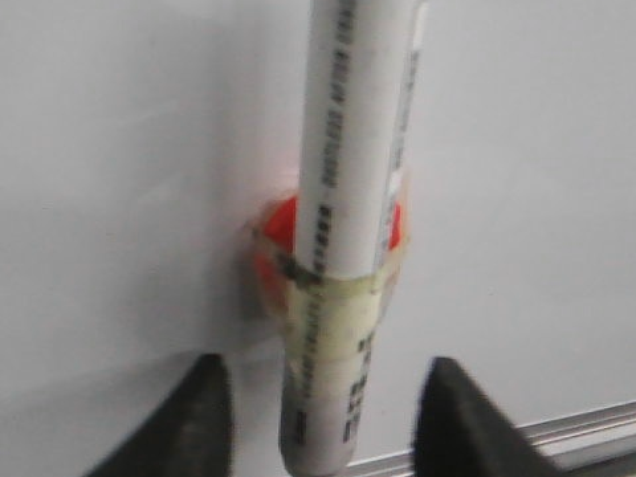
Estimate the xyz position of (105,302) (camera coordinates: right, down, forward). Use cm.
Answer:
(-4.5, 1.4, 14.1)

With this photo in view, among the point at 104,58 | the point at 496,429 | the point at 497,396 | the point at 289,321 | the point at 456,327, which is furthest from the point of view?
the point at 497,396

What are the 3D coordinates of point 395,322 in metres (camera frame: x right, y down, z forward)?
(0.021, 0.023, 0.178)

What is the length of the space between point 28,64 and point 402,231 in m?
0.082

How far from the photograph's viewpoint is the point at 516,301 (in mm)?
187

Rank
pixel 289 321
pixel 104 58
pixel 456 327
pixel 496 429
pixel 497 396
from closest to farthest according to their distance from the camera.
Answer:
pixel 496 429 → pixel 104 58 → pixel 289 321 → pixel 456 327 → pixel 497 396

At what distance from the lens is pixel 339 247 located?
0.117 m

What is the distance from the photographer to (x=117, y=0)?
0.109 meters

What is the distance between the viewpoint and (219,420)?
97mm

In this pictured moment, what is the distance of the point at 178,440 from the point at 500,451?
0.133ft

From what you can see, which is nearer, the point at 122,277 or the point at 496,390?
the point at 122,277

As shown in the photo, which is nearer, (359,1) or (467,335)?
(359,1)

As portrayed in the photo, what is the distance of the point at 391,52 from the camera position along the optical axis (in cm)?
9.6

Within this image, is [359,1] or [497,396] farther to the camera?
[497,396]

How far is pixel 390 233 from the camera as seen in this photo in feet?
0.428

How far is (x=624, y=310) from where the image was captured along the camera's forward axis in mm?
210

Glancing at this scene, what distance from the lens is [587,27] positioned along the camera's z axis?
0.478ft

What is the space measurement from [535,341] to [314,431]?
0.088 metres

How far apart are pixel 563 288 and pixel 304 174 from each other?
4.32 inches

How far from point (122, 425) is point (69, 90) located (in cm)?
9.0

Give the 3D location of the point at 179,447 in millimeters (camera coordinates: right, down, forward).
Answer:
(-17, 26, 82)

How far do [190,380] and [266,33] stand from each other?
0.066 metres

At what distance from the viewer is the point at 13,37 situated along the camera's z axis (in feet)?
0.351
